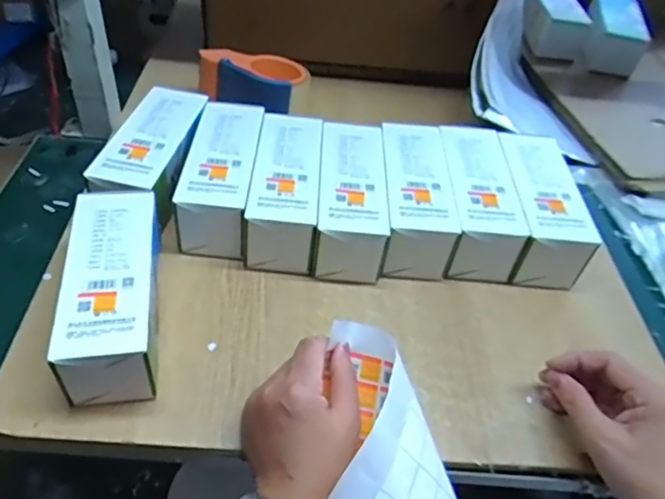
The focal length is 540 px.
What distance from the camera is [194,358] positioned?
0.47 metres

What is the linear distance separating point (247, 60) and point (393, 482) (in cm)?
57.2

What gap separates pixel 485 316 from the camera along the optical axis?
553 millimetres

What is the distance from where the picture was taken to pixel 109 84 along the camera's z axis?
25.64 inches

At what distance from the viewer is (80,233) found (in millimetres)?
462

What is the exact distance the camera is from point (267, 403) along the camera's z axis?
0.38 m

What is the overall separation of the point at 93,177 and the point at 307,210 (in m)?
0.21

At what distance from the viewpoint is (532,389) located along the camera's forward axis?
19.49 inches

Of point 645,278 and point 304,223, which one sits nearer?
point 304,223

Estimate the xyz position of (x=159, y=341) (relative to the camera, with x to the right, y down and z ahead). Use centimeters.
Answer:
(-15.4, 8.2, 47.5)

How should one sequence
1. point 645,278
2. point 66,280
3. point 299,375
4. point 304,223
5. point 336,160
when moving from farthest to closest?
1. point 645,278
2. point 336,160
3. point 304,223
4. point 66,280
5. point 299,375

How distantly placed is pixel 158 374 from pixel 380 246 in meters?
0.23

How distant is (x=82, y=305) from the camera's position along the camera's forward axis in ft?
1.34

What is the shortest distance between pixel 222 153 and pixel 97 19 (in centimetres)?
22.6

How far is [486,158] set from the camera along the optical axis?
2.014ft

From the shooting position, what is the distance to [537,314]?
1.854ft

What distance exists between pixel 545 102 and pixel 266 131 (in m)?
0.50

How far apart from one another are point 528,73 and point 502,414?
0.67m

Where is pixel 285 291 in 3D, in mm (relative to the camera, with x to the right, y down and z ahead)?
(-48, 42, 539)

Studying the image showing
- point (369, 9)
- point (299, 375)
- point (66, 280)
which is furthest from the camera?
point (369, 9)

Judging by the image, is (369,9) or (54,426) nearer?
(54,426)

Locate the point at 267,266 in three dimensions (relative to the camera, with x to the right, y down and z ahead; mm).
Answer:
(-68, 17, 556)

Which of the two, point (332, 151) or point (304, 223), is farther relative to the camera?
point (332, 151)
